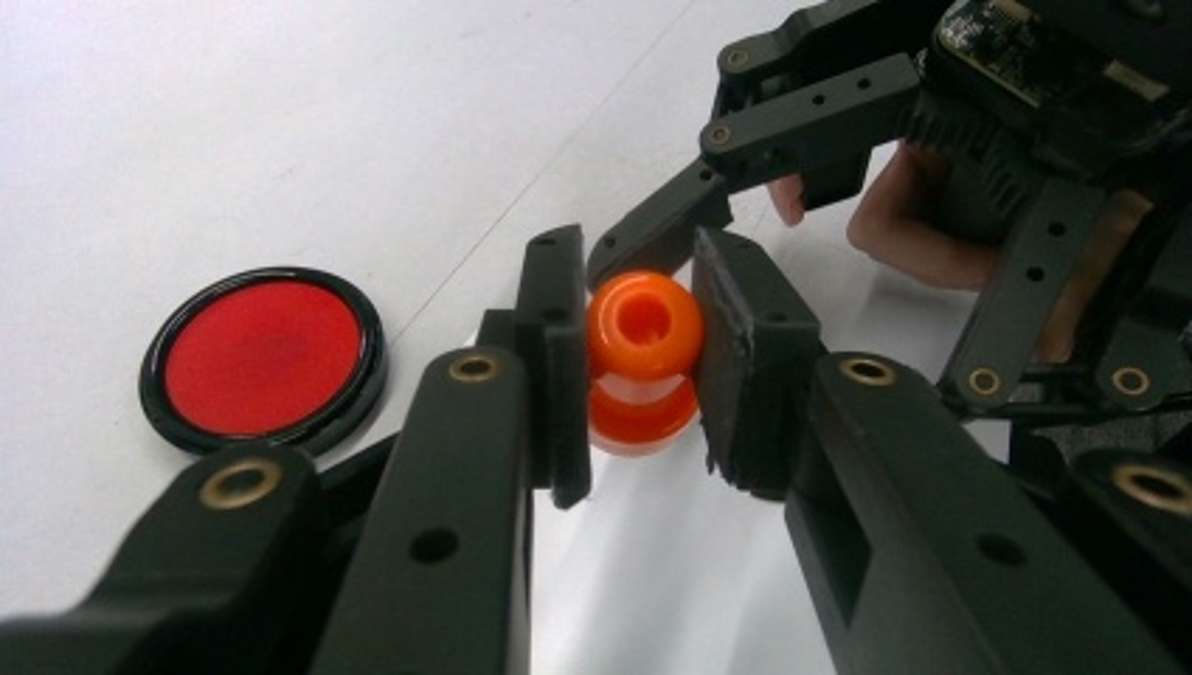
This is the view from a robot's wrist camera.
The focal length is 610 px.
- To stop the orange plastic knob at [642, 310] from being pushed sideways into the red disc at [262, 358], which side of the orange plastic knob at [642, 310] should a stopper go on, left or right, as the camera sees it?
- left
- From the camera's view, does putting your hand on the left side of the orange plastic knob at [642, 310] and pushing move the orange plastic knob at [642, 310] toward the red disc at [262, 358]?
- no
